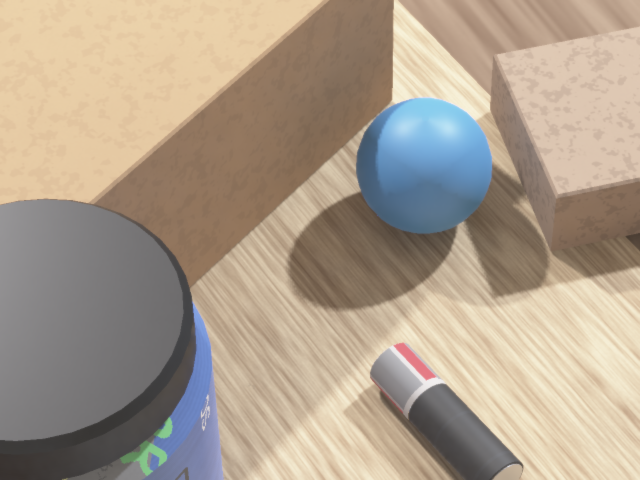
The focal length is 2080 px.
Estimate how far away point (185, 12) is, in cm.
58.4
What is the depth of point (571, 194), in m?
0.593
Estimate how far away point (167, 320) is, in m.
0.446
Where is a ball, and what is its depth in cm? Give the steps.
Pixel: (424, 165)
Opposite edges: (376, 117), (471, 213)
Apparent size = sqrt((471 - 376)^2 + (213 - 117)^2) = 135 px
Real size ≈ 3.9 cm
Distance from the camera = focal length * real size / apparent size = 2080 * 3.9 / 135 = 60.1 cm
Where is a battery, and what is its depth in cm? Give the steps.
Pixel: (443, 416)
Opposite edges: (426, 438), (463, 403)
Apparent size = sqrt((463 - 426)^2 + (438 - 403)^2) = 51 px
Real size ≈ 1.4 cm
Distance from the camera = focal length * real size / apparent size = 2080 * 1.4 / 51 = 57.1 cm
